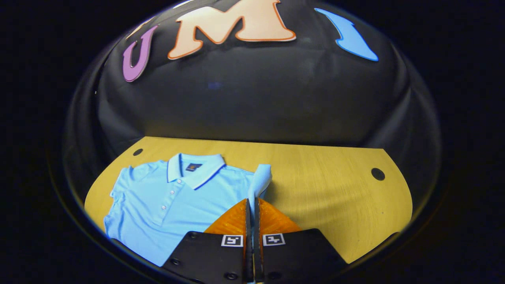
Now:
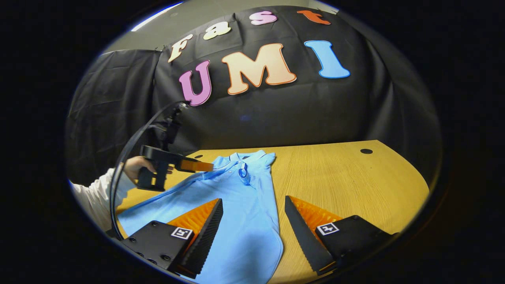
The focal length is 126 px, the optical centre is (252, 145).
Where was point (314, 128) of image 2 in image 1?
[310, 123]
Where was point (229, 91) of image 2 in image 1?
[171, 55]
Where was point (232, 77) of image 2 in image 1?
[180, 34]
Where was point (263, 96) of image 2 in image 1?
[228, 59]
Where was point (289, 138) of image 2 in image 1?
[265, 134]
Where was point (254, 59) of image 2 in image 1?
[225, 10]
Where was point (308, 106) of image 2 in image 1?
[309, 86]
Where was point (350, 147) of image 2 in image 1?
[358, 163]
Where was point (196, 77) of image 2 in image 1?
[138, 47]
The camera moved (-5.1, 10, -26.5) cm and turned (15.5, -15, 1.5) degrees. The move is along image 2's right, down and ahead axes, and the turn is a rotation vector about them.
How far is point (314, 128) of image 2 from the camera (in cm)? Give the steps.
Same point in image 1: (310, 123)
Lens distortion: too large to triangulate
Estimated depth ≈ 54.9 cm
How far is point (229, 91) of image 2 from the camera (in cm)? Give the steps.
Same point in image 1: (171, 55)
Lens distortion: too large to triangulate
Estimated depth ≈ 62.1 cm
